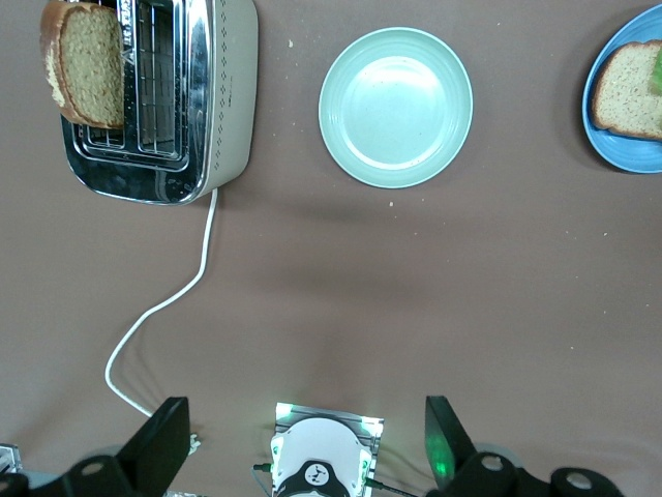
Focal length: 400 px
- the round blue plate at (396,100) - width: 8 inches.
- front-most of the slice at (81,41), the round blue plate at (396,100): The slice.
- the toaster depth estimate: 14 inches.
